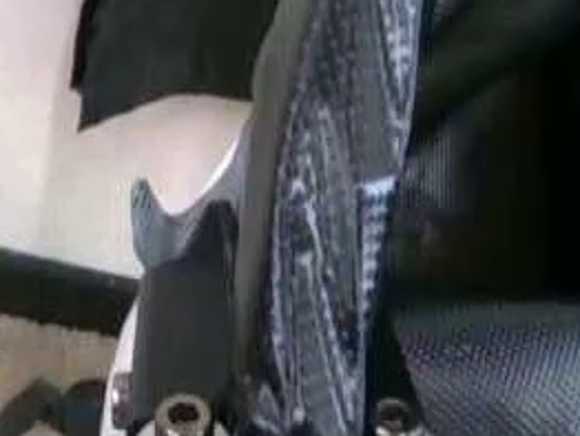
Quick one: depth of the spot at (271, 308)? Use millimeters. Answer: 88mm
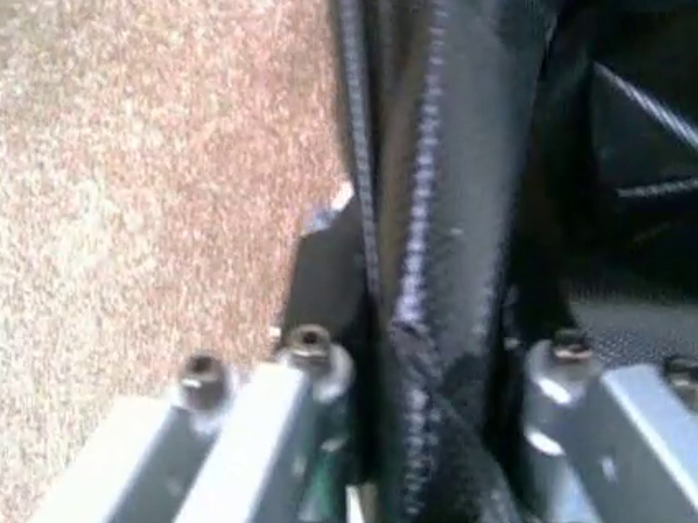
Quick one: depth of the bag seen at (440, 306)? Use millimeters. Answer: 90mm
